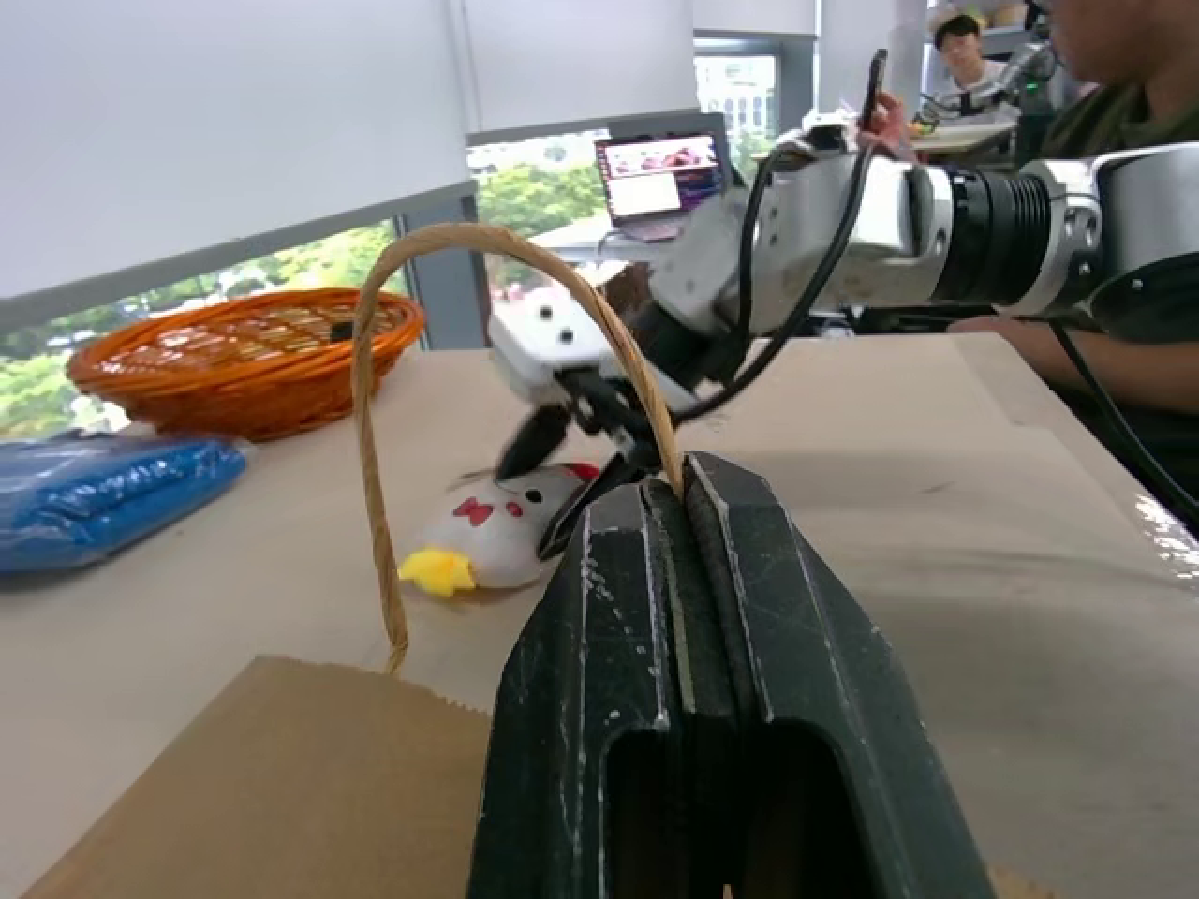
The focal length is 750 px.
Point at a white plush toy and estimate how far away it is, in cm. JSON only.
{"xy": [480, 544], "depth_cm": 35.1}
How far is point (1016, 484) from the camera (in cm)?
41.7
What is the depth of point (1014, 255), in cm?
30.8
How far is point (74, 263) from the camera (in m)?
0.719
